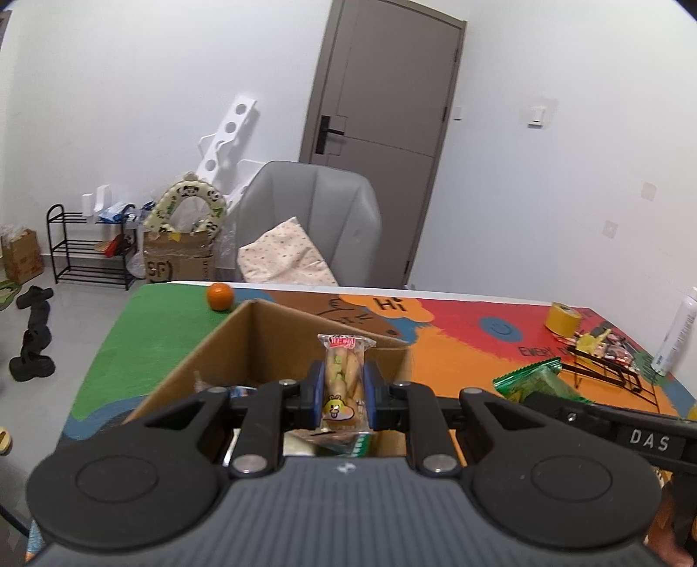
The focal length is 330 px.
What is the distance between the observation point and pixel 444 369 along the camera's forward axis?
0.425 metres

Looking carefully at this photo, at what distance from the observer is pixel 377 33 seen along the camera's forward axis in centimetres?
147.8

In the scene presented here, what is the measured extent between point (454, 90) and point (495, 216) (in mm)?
988

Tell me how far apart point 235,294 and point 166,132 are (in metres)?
1.596

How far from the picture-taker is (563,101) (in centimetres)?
91.5

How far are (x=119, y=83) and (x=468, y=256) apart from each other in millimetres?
2257

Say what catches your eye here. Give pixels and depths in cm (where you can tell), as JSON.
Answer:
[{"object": "white bottle", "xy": [675, 336]}, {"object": "yellow tape roll", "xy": [562, 319], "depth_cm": 57.3}, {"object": "orange", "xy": [219, 297], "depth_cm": 43.8}, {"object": "black wire rack", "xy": [610, 371]}, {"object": "grey chair", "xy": [317, 222], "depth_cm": 108.5}, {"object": "open cardboard box", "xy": [279, 322], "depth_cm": 29.4}]

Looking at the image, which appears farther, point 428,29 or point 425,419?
point 428,29

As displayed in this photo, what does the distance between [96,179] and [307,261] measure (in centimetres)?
160.2

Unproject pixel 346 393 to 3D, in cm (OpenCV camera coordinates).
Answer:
(0.0, 4.4, 13.7)

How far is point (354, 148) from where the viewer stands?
1.808 meters

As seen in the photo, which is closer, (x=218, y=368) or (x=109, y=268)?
(x=218, y=368)

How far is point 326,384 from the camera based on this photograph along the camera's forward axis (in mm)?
139

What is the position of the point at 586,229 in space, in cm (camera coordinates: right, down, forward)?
(84.2, -21.6, 89.1)

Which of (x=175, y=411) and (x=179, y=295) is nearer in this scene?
(x=175, y=411)

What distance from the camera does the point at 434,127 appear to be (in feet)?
5.994

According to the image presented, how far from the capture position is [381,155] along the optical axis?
1858 mm

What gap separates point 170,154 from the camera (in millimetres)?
1563
